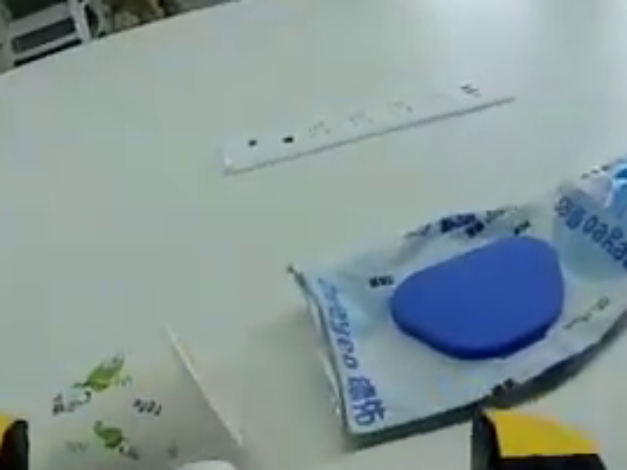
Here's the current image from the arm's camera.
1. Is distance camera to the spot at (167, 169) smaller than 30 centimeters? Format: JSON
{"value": false}
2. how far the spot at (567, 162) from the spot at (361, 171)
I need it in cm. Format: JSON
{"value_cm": 17.5}
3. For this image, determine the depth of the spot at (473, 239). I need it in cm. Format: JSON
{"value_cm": 31.0}
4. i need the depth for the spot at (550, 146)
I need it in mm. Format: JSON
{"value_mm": 388}
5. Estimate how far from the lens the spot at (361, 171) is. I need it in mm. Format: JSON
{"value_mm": 392}
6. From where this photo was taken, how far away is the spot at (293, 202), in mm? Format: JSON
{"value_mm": 374}
